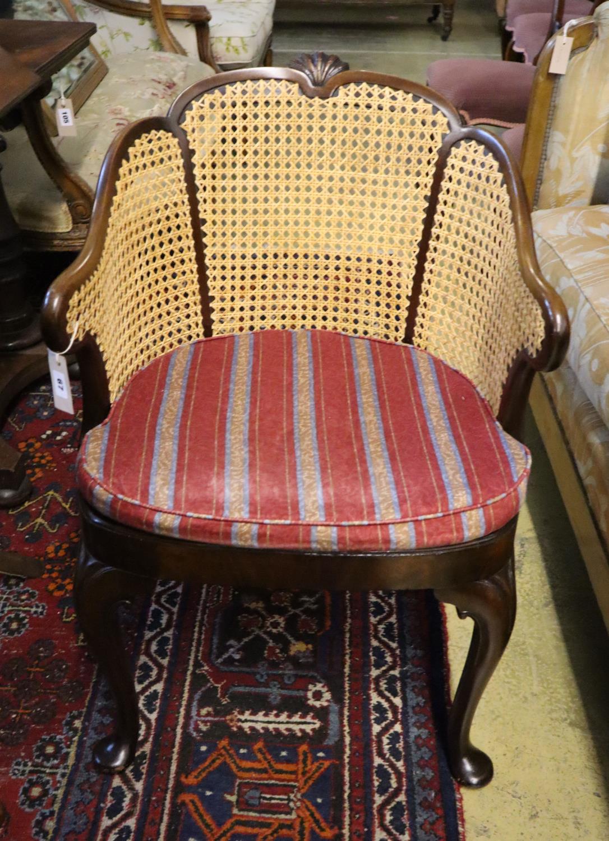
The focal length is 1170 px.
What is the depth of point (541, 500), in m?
1.98
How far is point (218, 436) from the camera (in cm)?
142.1
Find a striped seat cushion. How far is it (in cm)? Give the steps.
Pixel: (304, 447)
Edge pixels: (85, 437), (529, 457)
Apparent size = sqrt((529 - 85)^2 + (457 - 437)^2) = 444 px
Actual size: about 53.1 cm
Distance = focal length * actual size / apparent size = 1170 * 53.1 / 444 = 139.9 cm
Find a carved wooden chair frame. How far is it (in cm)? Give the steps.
Pixel: (275, 568)
Edge pixels: (305, 59), (452, 770)
Apparent size = sqrt((452 - 305)^2 + (770 - 59)^2) = 726 px
Actual size: about 85.7 cm
Distance = focal length * actual size / apparent size = 1170 * 85.7 / 726 = 138.1 cm
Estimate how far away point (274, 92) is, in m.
1.55
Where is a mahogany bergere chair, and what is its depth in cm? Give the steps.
Pixel: (305, 356)
Edge pixels: (315, 54), (452, 770)
Apparent size = sqrt((452 - 315)^2 + (770 - 54)^2) = 729 px
Actual size: about 93.0 cm
Distance = focal length * actual size / apparent size = 1170 * 93.0 / 729 = 149.3 cm
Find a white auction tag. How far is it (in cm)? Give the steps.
Pixel: (60, 383)
Edge pixels: (51, 351), (68, 414)
Apparent size = sqrt((68 - 51)^2 + (414 - 351)^2) = 65 px
Actual size: about 7.8 cm
Distance = focal length * actual size / apparent size = 1170 * 7.8 / 65 = 140.4 cm
